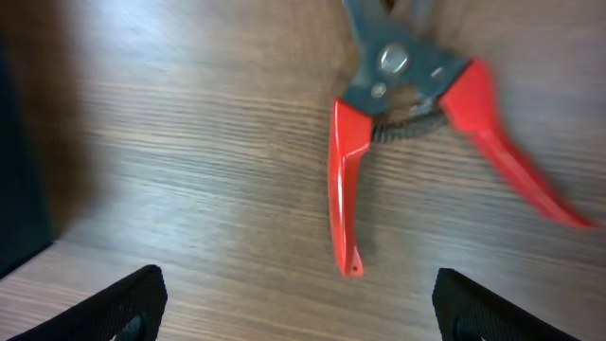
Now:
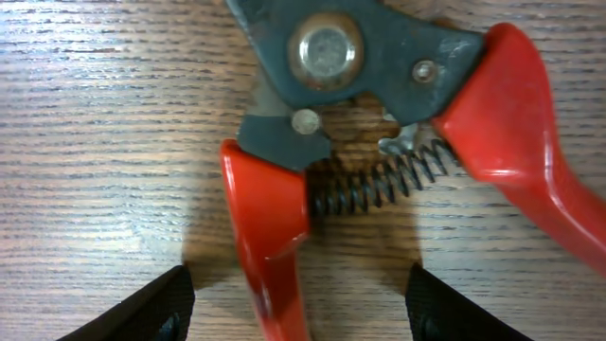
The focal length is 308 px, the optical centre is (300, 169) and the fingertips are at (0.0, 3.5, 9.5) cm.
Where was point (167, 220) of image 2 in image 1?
[288, 140]
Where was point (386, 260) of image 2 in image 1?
[406, 182]
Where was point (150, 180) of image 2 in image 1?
[285, 115]
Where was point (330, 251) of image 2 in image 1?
[375, 171]
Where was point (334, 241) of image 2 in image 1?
[378, 166]
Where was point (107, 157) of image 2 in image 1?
[266, 100]
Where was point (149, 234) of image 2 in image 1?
[275, 147]
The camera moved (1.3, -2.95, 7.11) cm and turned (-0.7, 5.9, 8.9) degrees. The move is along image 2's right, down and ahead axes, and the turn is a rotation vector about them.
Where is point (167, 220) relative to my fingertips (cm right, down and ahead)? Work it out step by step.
Match in image 1: (288, 140)
Lens distortion: small
Without the rotation = (288, 140) rotated by (0.7, -5.9, -8.9) degrees = (251, 141)
Disparity in x = 251 - 167 = 84 px
Pixels from centre = 251 - 300 = -49 px
Depth = (focal length * move right - pixels from centre * move ahead) / disparity = (308 * 1.3 - (-49) * 7.11) / 84 = (400.4 - (-348.39)) / 84 = 748.79 / 84 = 8.9 cm
Right of the camera = (x - centre x) * depth / focal length = (167 - 300) * 8.9 / 308 = -3.8 cm
Down from the camera = (y - centre y) * depth / focal length = (220 - 169) * 8.9 / 308 = 1.5 cm
From the fingertips = (right, down, depth) - fingertips = (-3.8, 1.5, 8.9) - (0.0, 3.5, 9.5) = (-3.8, -2.0, -0.6) cm
Between the fingers? no
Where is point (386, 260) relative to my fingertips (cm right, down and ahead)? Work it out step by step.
Match in image 1: (406, 182)
Lens distortion: small
Without the rotation = (406, 182) rotated by (0.7, -5.9, -8.9) degrees = (372, 164)
Disparity in y = 164 - 260 = -96 px
Pixels from centre = 164 - 169 = -5 px
Depth = (focal length * move down - pixels from centre * move ahead) / disparity = (308 * (-2.95) - (-5) * 7.11) / (-96) = (-908.6 - (-35.55)) / (-96) = -873.05 / (-96) = 9.1 cm
Right of the camera = (x - centre x) * depth / focal length = (386 - 300) * 9.1 / 308 = 2.5 cm
Down from the camera = (y - centre y) * depth / focal length = (260 - 169) * 9.1 / 308 = 2.7 cm
From the fingertips = (right, down, depth) - fingertips = (2.5, 2.7, 9.1) - (0.0, 3.5, 9.5) = (2.5, -0.8, -0.4) cm
Between the fingers? maybe
